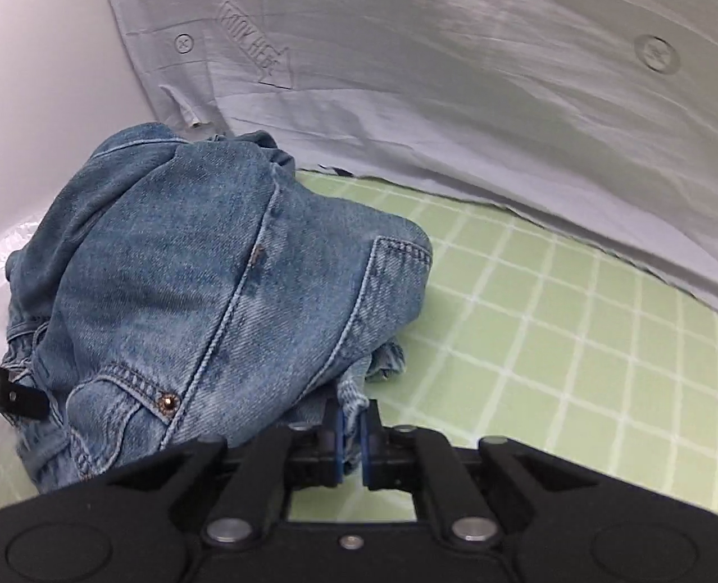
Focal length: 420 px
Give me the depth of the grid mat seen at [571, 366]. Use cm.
22 centimeters
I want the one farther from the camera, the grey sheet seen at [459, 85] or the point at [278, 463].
the grey sheet seen at [459, 85]
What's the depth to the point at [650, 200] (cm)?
25 centimeters
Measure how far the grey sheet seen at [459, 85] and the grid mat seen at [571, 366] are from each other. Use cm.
22 centimeters
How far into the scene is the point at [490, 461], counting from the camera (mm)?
80 millimeters
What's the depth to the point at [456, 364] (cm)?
22 centimeters
